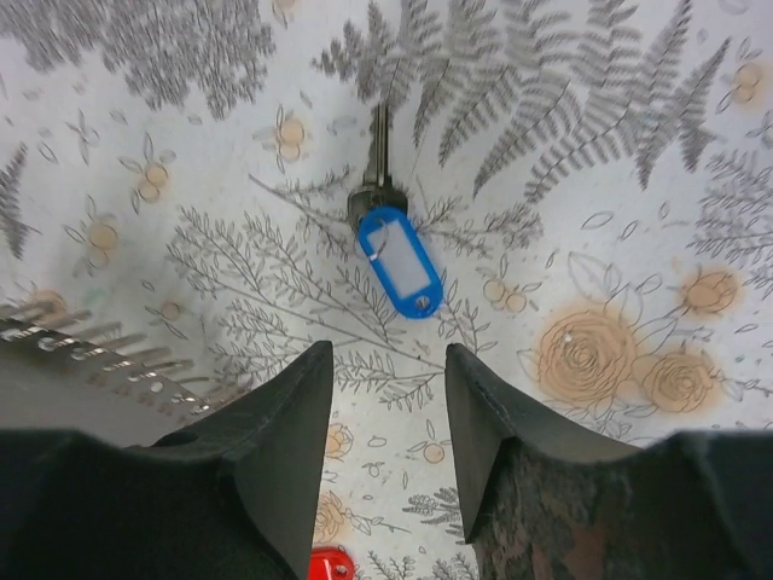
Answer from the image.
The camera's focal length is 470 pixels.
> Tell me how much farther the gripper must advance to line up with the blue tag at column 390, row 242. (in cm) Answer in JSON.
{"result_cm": 6.0}
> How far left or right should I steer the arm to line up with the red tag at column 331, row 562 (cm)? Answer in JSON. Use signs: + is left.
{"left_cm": 2.7}
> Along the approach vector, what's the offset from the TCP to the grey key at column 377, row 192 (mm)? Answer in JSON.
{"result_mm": 74}
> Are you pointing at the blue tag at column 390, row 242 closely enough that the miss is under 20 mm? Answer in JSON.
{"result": true}
